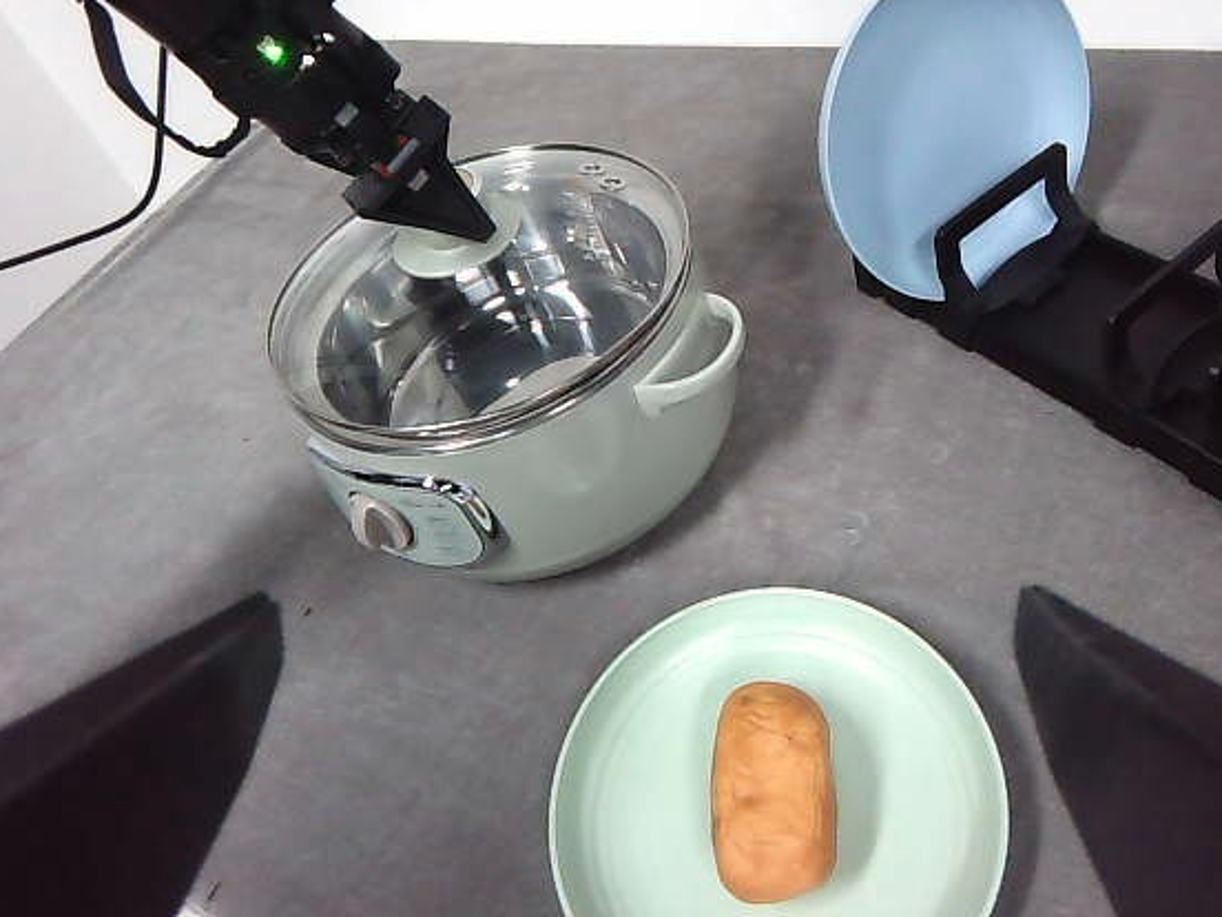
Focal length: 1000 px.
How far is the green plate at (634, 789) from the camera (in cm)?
45.0
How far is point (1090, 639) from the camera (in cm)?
11.3
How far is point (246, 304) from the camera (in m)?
0.848
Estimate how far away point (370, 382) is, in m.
0.611
